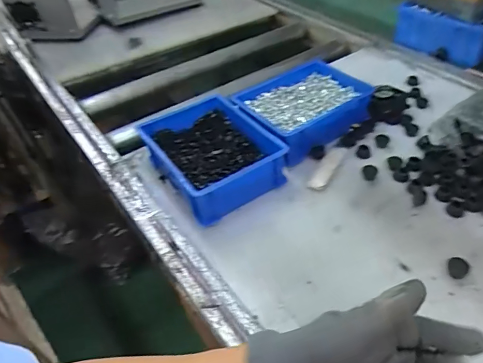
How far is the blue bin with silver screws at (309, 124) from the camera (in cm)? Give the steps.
Edge pixels: (231, 100), (373, 88)
True size: about 24.0 cm
Size in pixels = sqrt((373 - 231)^2 + (100 - 88)^2) = 143 px
Focal length: about 390 px
Distance = focal length * true size / size in pixels = 390 * 24.0 / 143 = 65.5 cm
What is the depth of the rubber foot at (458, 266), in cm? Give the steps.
Edge pixels: (447, 267), (470, 267)
True size: about 2.7 cm
Size in pixels = 470 - 447 = 23 px
Distance = focal length * true size / size in pixels = 390 * 2.7 / 23 = 45.8 cm
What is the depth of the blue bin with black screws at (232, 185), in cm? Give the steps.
Edge pixels: (176, 188), (273, 134)
True size: about 16.5 cm
Size in pixels = sqrt((273 - 176)^2 + (188 - 134)^2) = 111 px
Distance = focal length * true size / size in pixels = 390 * 16.5 / 111 = 58.0 cm
